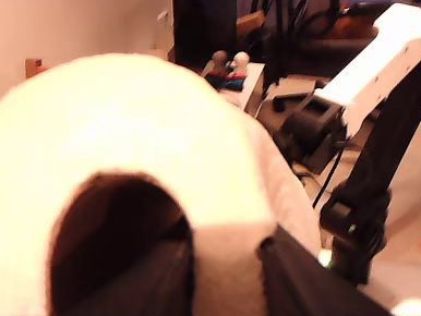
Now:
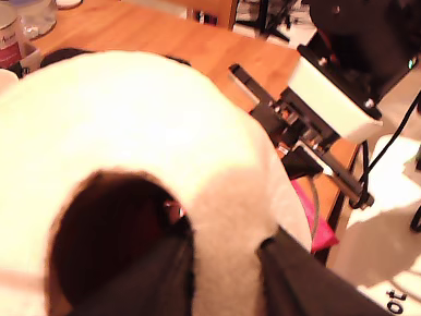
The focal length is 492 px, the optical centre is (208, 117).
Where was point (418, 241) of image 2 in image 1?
out of view
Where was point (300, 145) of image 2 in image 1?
hidden
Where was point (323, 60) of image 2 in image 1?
hidden
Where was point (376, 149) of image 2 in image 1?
hidden
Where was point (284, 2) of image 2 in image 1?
hidden
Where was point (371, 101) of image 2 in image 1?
hidden
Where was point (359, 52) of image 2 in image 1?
hidden
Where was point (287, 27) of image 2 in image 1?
hidden
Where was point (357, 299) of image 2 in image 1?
on the gripper
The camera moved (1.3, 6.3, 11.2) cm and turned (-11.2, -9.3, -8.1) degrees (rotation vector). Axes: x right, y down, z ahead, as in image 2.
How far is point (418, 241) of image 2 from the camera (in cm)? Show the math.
Match in image 1: out of view, so can't triangulate
Depth by eye: about 56.9 cm
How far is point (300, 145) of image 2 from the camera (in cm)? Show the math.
Match in image 1: hidden, so can't triangulate
Depth by eye: about 41.2 cm
